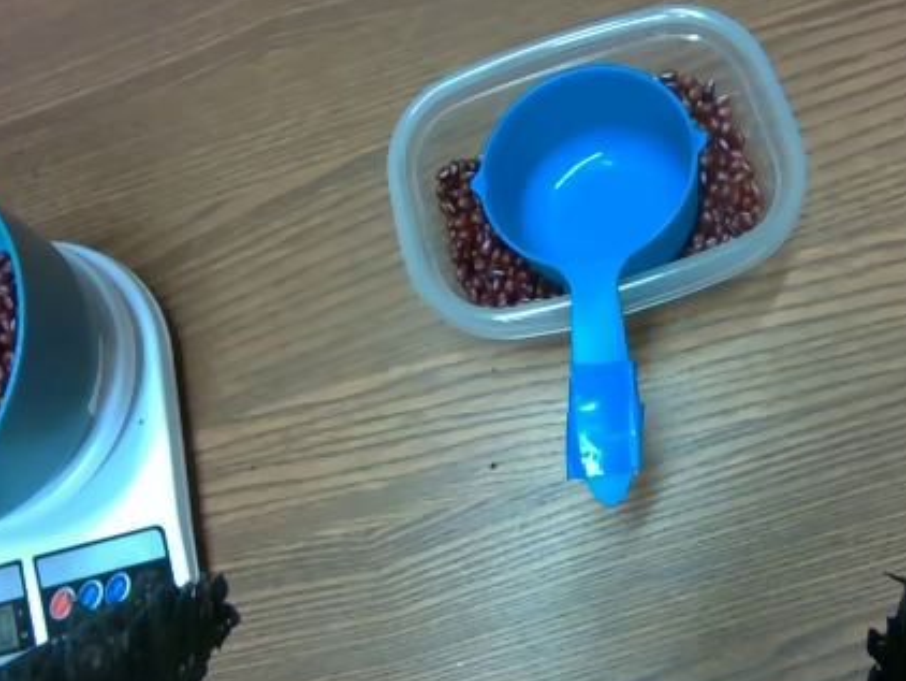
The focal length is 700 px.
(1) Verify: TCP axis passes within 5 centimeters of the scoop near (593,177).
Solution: Yes.
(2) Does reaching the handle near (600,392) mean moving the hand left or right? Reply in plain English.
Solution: For alignment with the handle near (600,392), the direction of travel is right.
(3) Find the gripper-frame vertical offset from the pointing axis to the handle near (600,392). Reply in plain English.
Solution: The TCP, moving up or down in the gripper's own frame to center on the handle near (600,392), needs to go 3.9 centimeters down.
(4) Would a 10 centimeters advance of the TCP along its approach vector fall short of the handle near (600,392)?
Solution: Yes.
